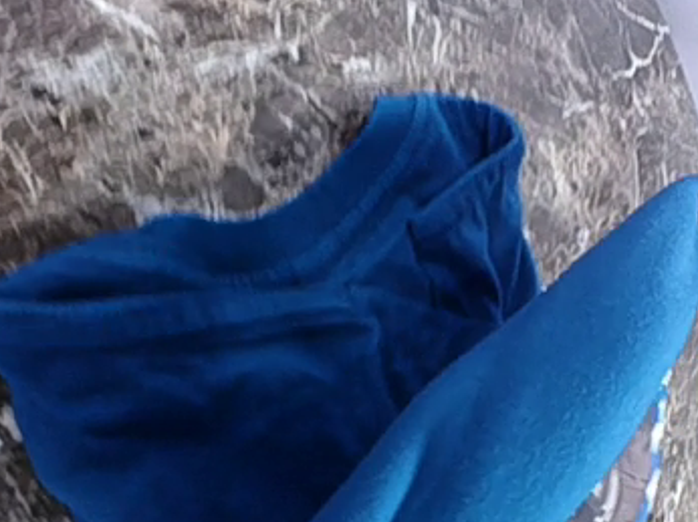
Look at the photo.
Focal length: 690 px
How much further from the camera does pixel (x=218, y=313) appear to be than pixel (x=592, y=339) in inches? 1 inch
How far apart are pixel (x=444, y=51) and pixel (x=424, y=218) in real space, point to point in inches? 4 inches
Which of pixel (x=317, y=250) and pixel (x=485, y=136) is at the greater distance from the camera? pixel (x=485, y=136)
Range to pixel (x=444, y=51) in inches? 12 inches
